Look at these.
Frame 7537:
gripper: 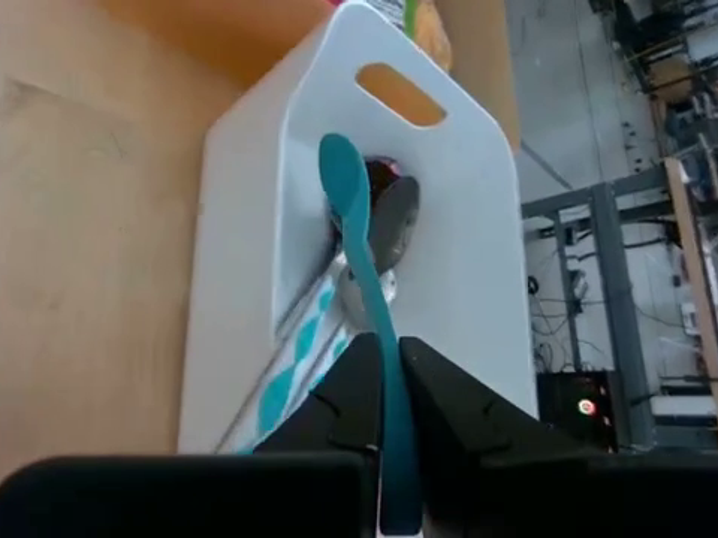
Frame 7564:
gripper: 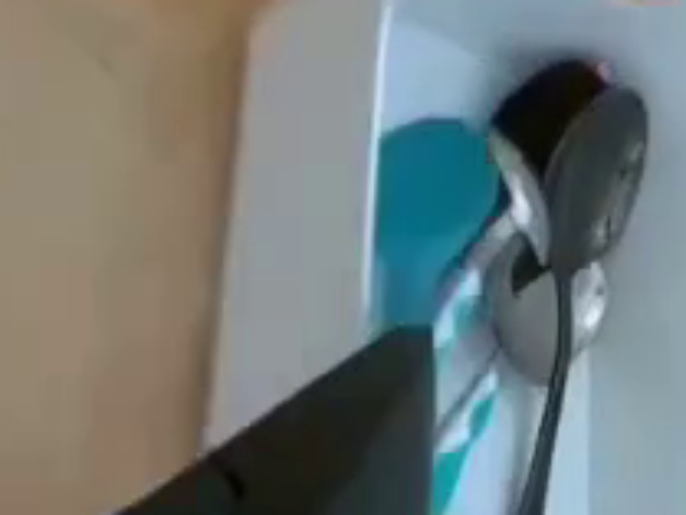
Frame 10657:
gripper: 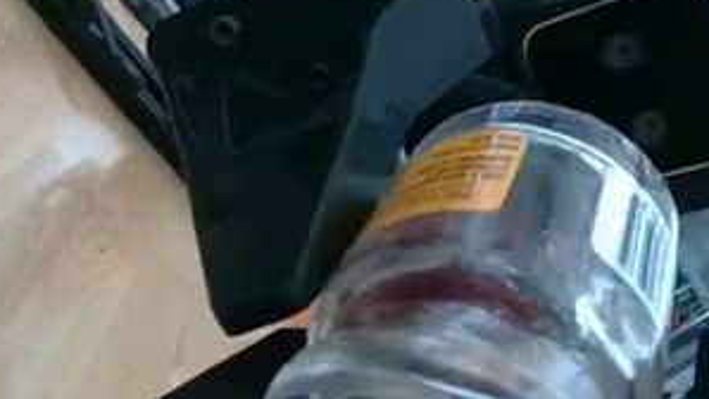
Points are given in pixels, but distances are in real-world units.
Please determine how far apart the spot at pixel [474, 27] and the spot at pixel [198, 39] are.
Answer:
5 centimeters
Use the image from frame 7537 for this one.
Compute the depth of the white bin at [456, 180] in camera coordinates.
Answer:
26 centimeters
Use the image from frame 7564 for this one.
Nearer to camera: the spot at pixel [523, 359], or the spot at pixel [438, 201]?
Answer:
The spot at pixel [438, 201]
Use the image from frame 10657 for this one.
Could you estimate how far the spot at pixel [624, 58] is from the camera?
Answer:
17 centimeters
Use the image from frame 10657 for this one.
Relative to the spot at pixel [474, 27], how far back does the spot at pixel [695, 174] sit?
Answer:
3 centimeters
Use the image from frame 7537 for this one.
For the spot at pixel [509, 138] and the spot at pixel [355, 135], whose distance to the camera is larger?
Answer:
The spot at pixel [509, 138]
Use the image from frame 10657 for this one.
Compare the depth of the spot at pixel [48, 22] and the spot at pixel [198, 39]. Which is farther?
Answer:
The spot at pixel [48, 22]
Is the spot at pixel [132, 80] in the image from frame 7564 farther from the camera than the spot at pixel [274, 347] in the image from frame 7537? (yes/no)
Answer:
Yes
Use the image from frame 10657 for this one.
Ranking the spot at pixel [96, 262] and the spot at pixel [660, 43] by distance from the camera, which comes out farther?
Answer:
The spot at pixel [96, 262]
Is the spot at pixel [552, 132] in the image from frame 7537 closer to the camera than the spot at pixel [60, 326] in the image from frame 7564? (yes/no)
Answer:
No
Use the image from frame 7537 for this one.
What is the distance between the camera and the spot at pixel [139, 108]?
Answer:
18 centimeters
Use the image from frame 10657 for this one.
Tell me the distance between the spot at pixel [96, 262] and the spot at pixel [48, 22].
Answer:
23 centimeters
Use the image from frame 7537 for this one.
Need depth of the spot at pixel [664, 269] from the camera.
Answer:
302 centimeters
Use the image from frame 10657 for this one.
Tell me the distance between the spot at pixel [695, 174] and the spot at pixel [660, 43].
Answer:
3 centimeters
